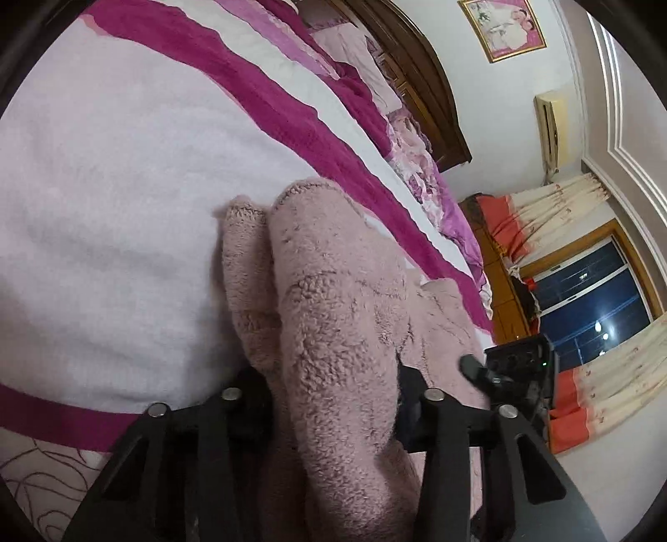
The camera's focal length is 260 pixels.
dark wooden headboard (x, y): (421,70)
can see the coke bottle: no
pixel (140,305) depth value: 6.2 centimetres
